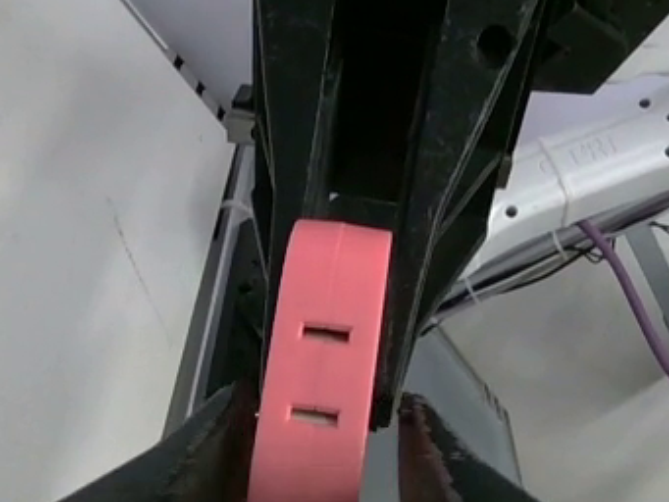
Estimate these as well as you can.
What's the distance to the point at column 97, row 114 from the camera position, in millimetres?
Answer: 509 mm
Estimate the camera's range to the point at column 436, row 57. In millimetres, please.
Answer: 157 mm
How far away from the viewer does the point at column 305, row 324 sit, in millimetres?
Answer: 117 mm
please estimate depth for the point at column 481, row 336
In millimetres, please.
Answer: 1027 mm
